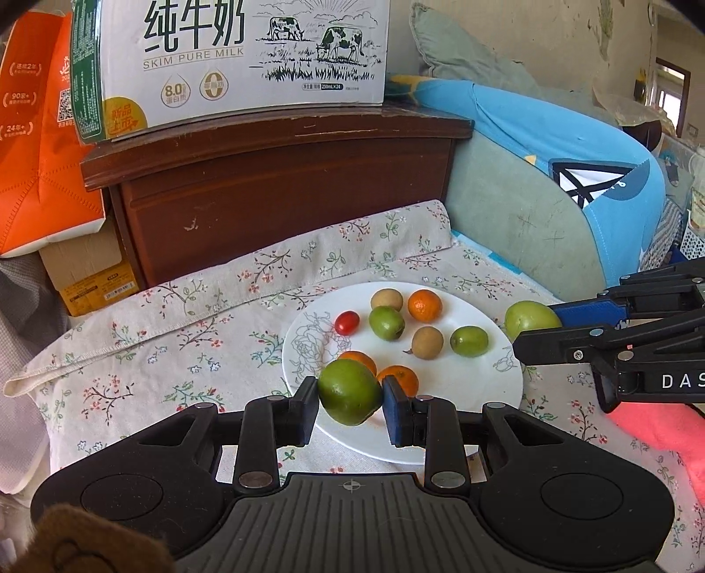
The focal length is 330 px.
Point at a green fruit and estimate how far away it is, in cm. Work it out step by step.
Pixel: (348, 390)
Edge pixels: (326, 365), (370, 416)
Size in the image = √((370 − 326)² + (416 − 365)²) = 67 px
Physical size ≈ 3.0 cm
Depth = focal length × physical size / size in the image = 330 × 3.0 / 67 = 14.8 cm
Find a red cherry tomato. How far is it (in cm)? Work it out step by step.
Pixel: (346, 325)
Edge pixels: (337, 333), (356, 313)
Size in the image = √((356 − 337)² + (333 − 313)²) = 28 px
Physical size ≈ 2.4 cm
Depth = focal length × physical size / size in the image = 330 × 2.4 / 28 = 28.3 cm
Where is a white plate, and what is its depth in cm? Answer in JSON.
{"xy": [471, 382], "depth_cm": 25.6}
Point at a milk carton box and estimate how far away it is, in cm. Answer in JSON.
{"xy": [150, 64], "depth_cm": 20.6}
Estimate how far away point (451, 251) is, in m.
0.443
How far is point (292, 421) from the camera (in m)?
0.105
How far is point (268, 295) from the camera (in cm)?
34.0
